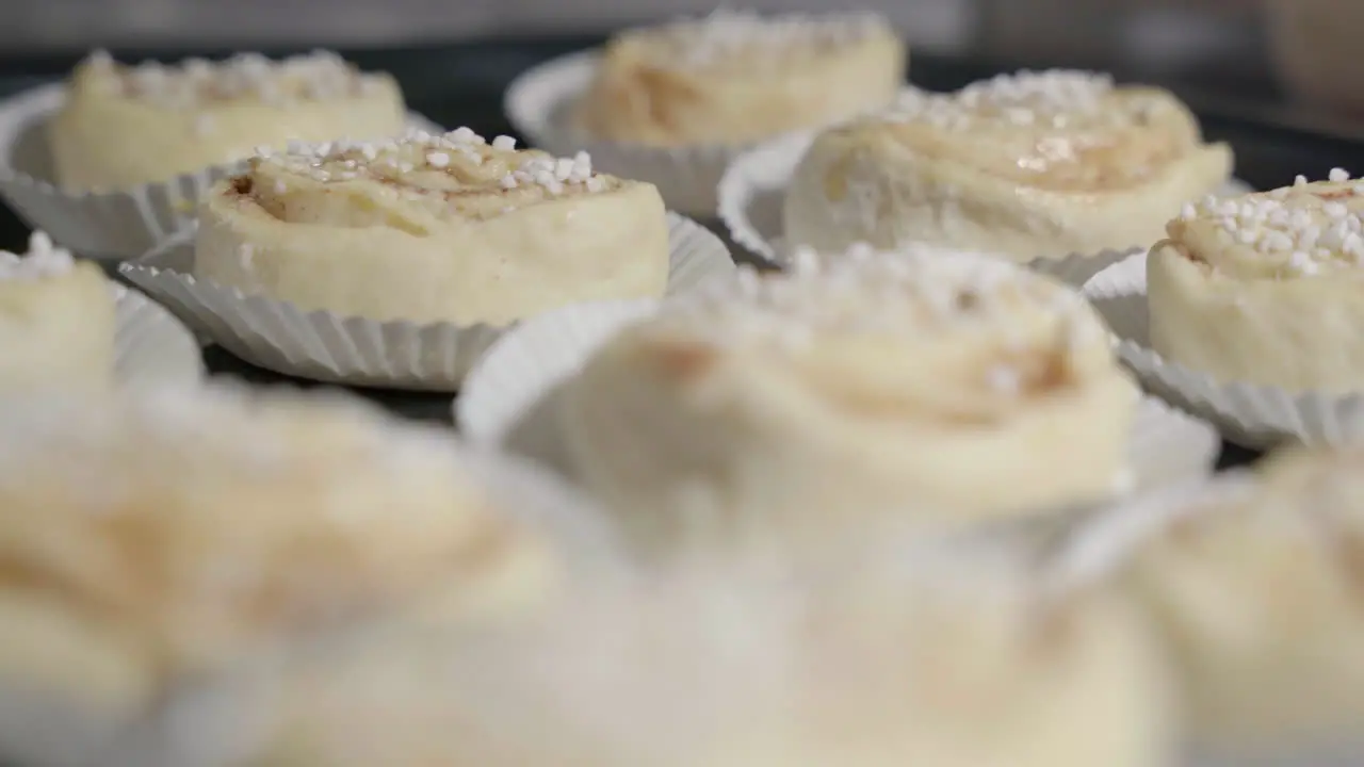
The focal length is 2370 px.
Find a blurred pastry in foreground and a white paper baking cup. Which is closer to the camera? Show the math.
Blurred pastry in foreground: at (853, 401), depth: about 30.4 cm
White paper baking cup: at (580, 329), depth: about 35.7 cm
Comparison: 30.4 < 35.7
Closer: blurred pastry in foreground
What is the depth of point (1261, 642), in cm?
26.3
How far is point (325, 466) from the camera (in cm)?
27.0
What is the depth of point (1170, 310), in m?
0.377
